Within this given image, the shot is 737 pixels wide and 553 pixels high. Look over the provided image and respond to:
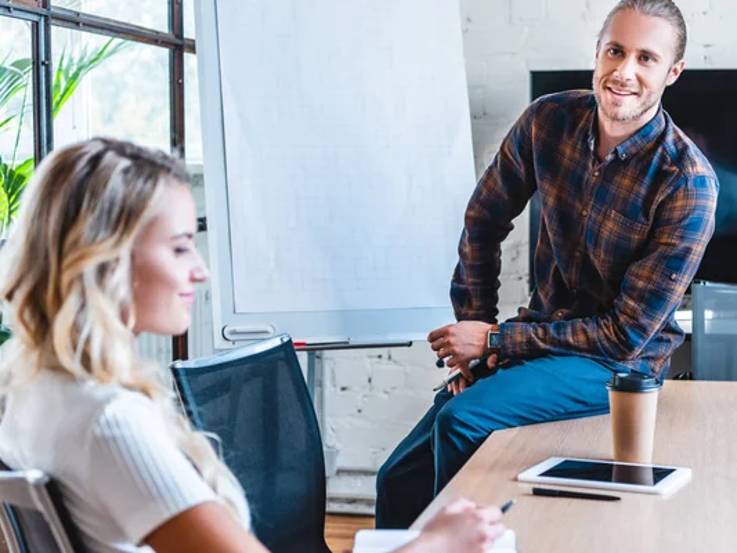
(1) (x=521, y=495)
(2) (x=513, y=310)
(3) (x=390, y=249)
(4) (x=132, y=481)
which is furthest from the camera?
(2) (x=513, y=310)

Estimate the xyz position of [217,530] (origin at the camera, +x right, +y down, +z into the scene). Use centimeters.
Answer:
(-13, 22, 95)

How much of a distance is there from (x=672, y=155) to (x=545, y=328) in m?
0.45

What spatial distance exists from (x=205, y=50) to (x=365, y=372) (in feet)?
4.08

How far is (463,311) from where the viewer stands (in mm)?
2630

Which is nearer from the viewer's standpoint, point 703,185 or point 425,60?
point 703,185

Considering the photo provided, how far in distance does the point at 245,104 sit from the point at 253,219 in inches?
11.7

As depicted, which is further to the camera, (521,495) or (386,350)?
(386,350)

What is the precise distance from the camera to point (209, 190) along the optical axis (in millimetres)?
2849

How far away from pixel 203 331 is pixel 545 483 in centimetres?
212

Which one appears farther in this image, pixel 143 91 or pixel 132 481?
pixel 143 91

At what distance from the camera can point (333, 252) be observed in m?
2.92

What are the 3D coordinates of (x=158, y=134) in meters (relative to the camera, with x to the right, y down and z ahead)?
(-0.61, -0.41, 3.22)

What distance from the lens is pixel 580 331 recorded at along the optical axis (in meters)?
2.24

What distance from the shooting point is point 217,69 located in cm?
285

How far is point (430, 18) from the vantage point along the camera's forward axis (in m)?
2.96

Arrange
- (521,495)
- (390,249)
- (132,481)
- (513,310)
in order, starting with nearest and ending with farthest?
(132,481) → (521,495) → (390,249) → (513,310)

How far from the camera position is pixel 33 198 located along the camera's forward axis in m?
1.01

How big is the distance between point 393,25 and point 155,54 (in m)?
0.72

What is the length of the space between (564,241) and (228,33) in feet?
3.44

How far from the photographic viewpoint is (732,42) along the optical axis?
333 centimetres

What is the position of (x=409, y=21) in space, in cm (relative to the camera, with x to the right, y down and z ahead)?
(11, -68, 295)

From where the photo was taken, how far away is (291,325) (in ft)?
9.35
